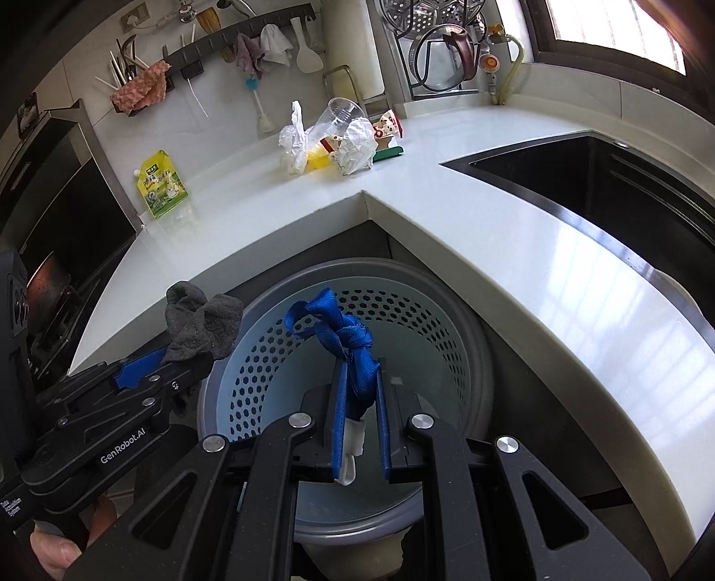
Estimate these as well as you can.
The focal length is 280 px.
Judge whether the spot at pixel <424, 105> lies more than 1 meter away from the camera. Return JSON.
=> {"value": false}
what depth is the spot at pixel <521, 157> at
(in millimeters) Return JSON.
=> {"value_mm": 277}
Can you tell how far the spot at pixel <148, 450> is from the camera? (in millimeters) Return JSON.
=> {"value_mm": 78}
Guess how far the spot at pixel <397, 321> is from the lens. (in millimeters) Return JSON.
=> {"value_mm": 320}
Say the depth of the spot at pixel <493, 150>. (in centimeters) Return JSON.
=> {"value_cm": 27.9}
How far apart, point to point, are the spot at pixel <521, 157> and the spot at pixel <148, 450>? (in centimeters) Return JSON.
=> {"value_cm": 44.3}
